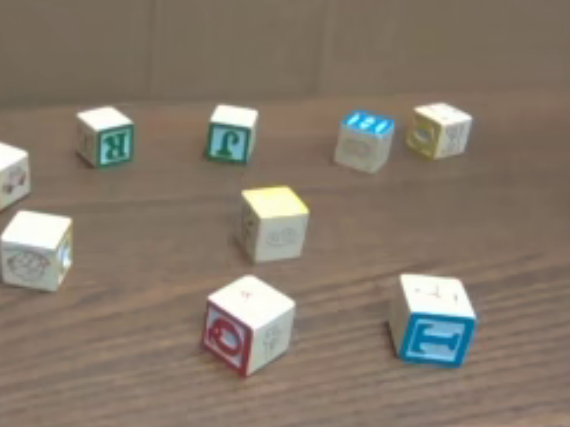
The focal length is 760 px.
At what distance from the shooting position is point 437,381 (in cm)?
37.5

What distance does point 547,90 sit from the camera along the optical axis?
75.2 cm

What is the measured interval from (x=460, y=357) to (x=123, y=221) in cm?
20.4

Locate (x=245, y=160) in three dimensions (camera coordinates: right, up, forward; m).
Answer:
(-0.030, 0.037, 0.546)

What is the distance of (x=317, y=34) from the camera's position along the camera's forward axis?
0.66m

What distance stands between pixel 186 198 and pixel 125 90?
6.77 inches

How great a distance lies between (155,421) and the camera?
321 millimetres

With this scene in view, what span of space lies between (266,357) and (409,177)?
0.783 feet

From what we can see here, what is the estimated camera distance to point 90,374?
0.34 meters

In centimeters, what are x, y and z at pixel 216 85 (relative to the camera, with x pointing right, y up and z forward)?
(-5.9, 10.8, 64.9)

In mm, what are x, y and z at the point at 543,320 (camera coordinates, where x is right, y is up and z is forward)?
(129, -55, 431)

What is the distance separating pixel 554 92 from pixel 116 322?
51.6cm

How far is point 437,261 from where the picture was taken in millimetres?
468

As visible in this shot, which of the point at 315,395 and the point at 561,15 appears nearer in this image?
the point at 315,395

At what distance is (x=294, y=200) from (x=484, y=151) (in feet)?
0.75

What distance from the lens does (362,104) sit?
678 millimetres

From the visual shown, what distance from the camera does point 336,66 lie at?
0.68 m

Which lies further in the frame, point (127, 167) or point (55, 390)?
point (127, 167)

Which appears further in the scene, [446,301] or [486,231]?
[486,231]

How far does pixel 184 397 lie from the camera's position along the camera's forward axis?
0.34 meters

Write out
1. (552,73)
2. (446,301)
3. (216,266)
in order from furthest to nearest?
(552,73)
(216,266)
(446,301)

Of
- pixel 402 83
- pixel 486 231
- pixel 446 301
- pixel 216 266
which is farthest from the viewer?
pixel 402 83

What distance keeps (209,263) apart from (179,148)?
0.15 m
